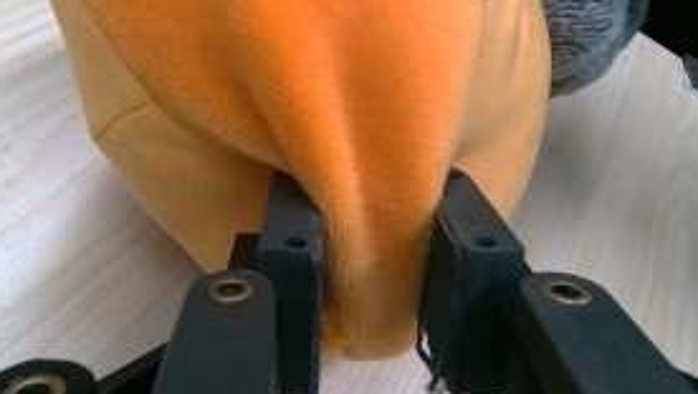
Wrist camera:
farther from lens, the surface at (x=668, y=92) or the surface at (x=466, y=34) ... surface at (x=668, y=92)
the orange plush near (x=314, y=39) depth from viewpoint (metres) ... 0.088
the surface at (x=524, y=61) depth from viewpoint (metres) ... 0.128
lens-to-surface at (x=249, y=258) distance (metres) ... 0.085
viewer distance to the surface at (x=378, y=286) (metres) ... 0.092
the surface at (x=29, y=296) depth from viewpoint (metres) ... 0.131
